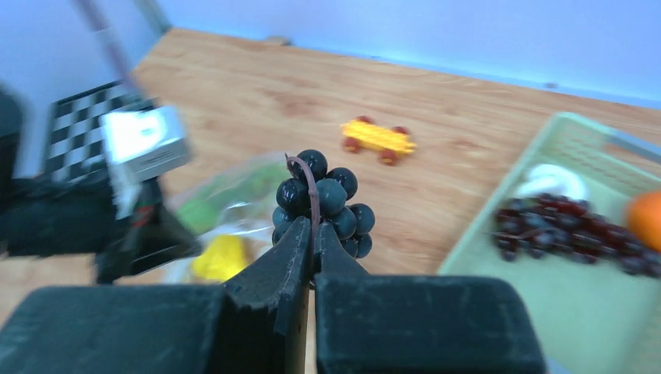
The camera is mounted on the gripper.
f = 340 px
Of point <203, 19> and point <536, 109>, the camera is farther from point <203, 19>.
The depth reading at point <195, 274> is 0.444 m.
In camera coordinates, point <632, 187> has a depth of 0.430 m.
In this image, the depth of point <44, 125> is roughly 0.671 m.
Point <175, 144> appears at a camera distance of 0.220 m.
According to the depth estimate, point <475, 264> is 0.431 m from the camera.
